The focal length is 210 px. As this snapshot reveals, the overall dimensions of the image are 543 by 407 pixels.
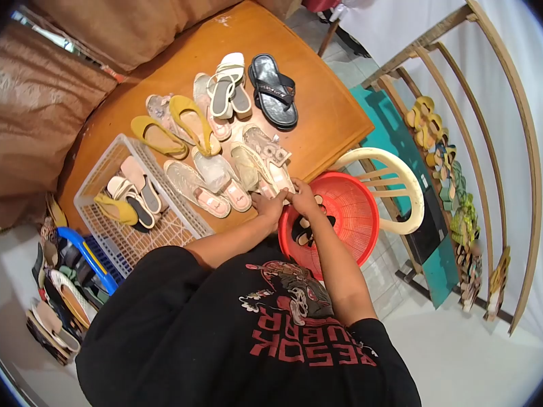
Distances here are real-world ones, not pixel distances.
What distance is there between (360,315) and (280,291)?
16.8 cm

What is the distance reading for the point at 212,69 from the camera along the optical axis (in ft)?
2.065

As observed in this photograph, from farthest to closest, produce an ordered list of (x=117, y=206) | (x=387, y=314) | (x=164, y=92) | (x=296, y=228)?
(x=387, y=314)
(x=296, y=228)
(x=164, y=92)
(x=117, y=206)

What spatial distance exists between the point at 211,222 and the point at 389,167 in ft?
2.095

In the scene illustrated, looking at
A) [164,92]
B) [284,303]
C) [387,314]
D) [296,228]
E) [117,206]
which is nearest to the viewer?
[284,303]

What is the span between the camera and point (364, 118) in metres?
0.674

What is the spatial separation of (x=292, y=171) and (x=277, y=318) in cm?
51.4

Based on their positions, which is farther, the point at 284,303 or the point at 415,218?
the point at 415,218

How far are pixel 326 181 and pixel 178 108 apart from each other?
729 mm

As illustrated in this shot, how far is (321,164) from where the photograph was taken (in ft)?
2.256

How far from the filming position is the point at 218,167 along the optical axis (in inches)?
23.68

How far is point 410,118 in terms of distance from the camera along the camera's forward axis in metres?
0.601

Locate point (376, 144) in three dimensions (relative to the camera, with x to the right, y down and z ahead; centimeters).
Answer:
(46.7, -26.3, 82.4)

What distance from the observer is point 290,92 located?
0.583m

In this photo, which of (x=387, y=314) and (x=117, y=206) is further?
(x=387, y=314)

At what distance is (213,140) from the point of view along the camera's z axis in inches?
23.66

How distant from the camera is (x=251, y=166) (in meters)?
0.577

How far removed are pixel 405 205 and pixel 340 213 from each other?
34.2 cm

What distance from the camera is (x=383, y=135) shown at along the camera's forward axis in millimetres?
832

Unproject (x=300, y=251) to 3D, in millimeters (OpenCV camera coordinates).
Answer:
(134, 223, 946)

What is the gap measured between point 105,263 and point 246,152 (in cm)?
61.5

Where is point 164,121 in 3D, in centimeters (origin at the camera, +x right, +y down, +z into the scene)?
(-35.1, -27.0, 58.5)
